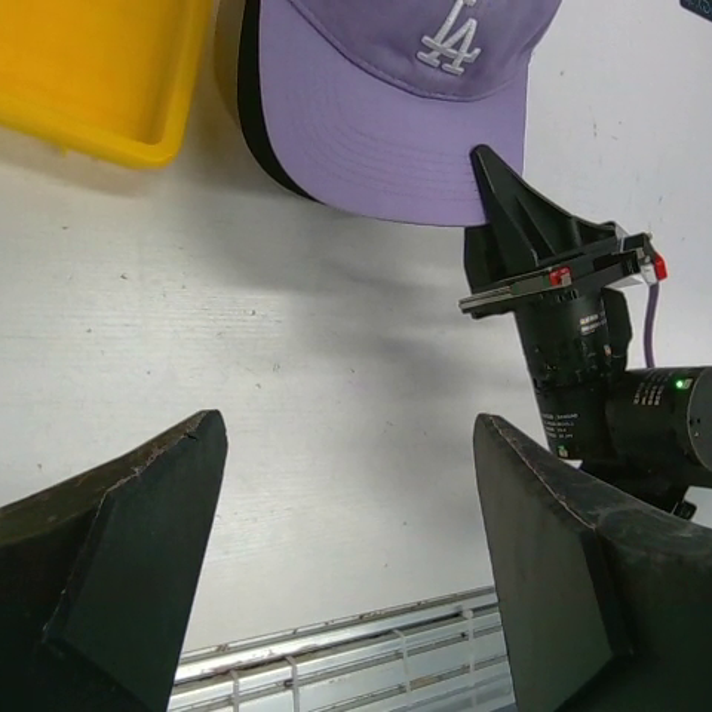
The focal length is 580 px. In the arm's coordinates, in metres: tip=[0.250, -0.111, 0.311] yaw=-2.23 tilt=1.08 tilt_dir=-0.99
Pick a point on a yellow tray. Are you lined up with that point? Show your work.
Yellow tray: at (88, 74)
Going straight down, the gripper lands at: (144, 421)
Offset right in the picture ≈ -0.048 m
Offset up in the picture ≈ 0.235 m
Picture right, in the arm's axes = (cos(yaw), sin(yaw)) = (cos(-2.23), sin(-2.23)) = (-0.612, -0.790)
Picture up, in the arm's axes = (-sin(yaw), cos(yaw)) = (0.790, -0.612)
Move = offset right · picture right + offset up · picture up = -0.048 · (-0.612, -0.790) + 0.235 · (0.790, -0.612) = (0.215, -0.106) m
Goal = tip + move = (0.250, -0.111) + (0.215, -0.106) = (0.465, -0.217) m
Length of the move = √(0.215² + (-0.106)²) = 0.240 m
Lined up (within 0.02 m)? 0.240 ≥ 0.02, so no
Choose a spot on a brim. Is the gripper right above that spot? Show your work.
Brim: at (374, 149)
Going straight down, the gripper lands at: (144, 421)
Offset right in the picture ≈ 0.090 m
Offset up in the picture ≈ 0.152 m
Picture right, in the arm's axes = (cos(yaw), sin(yaw)) = (cos(-2.23), sin(-2.23)) = (-0.612, -0.790)
Picture up, in the arm's axes = (-sin(yaw), cos(yaw)) = (0.790, -0.612)
Move = offset right · picture right + offset up · picture up = 0.090 · (-0.612, -0.790) + 0.152 · (0.790, -0.612) = (0.065, -0.164) m
Goal = tip + move = (0.250, -0.111) + (0.065, -0.164) = (0.315, -0.275) m
Length of the move = √(0.065² + (-0.164)²) = 0.176 m
Lined up (within 0.02 m)? 0.176 ≥ 0.02, so no
